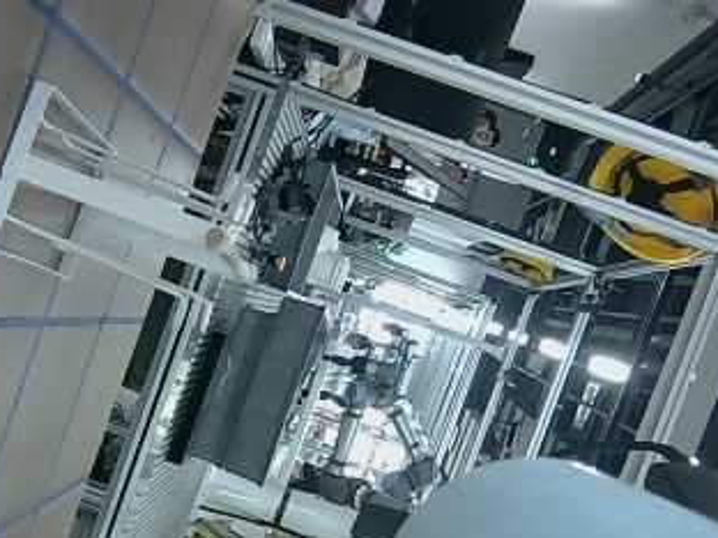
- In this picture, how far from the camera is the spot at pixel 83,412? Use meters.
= 1.3
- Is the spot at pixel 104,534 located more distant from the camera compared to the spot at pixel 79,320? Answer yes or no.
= yes
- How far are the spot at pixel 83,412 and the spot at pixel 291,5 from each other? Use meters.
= 0.6
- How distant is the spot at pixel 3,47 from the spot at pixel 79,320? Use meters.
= 0.5
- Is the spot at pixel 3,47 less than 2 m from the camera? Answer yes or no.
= yes
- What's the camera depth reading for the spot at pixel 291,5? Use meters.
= 1.5
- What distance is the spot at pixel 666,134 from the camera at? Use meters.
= 1.5
